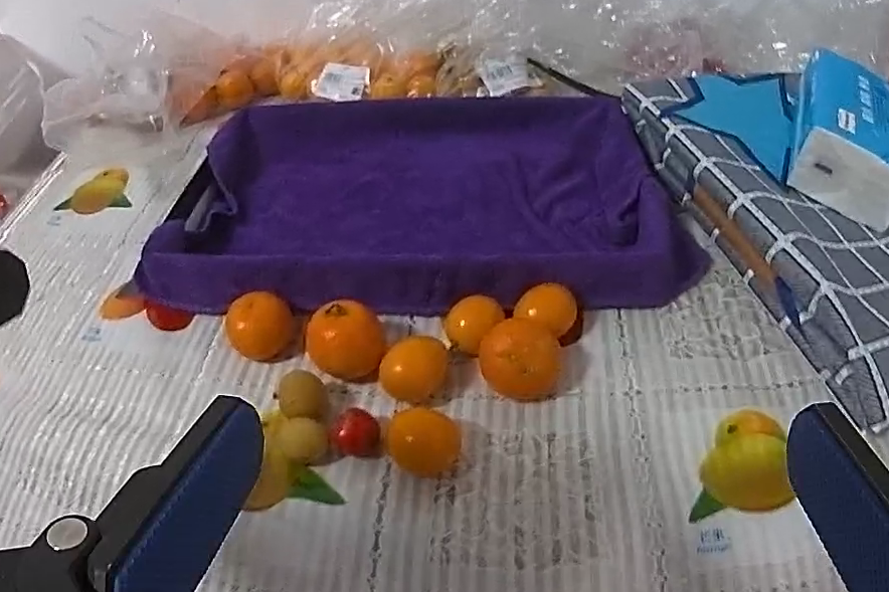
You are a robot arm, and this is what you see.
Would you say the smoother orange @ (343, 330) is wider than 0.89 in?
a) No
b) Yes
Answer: b) Yes
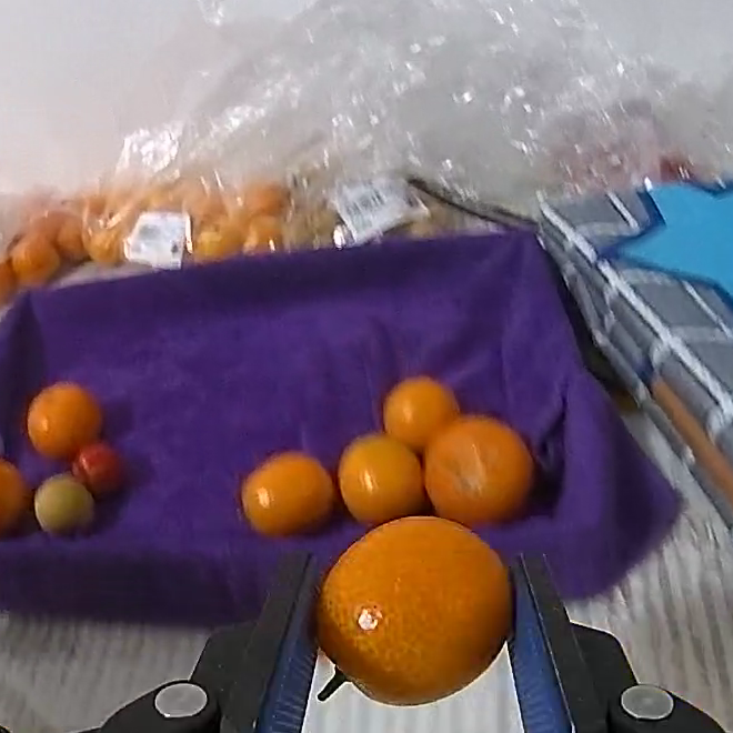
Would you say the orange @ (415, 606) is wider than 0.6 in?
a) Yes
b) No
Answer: a) Yes
